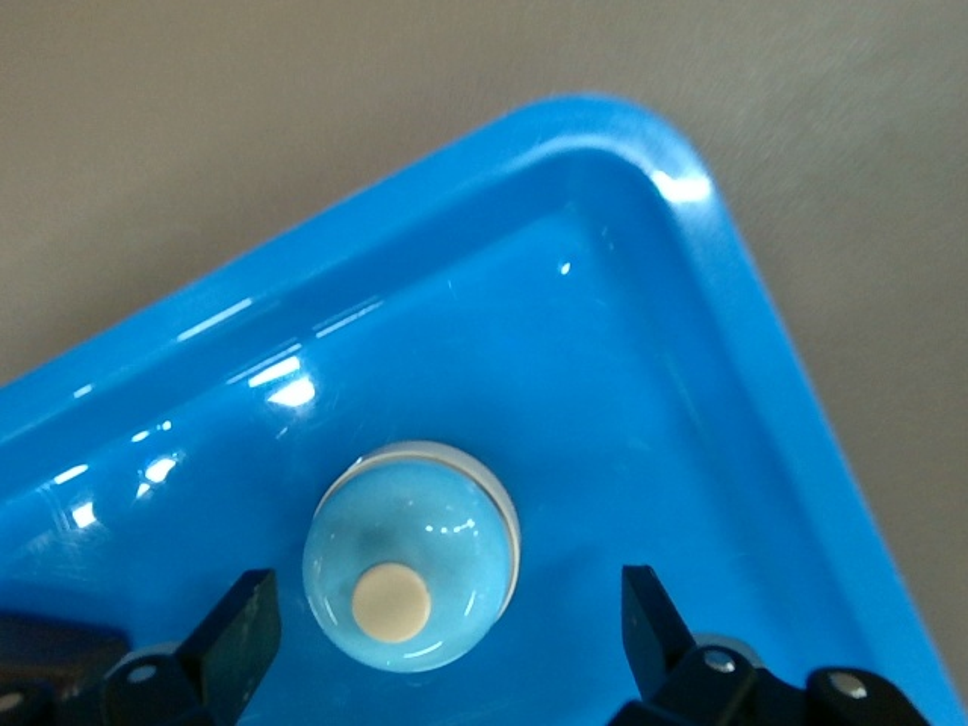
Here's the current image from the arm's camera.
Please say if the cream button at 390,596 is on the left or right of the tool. left
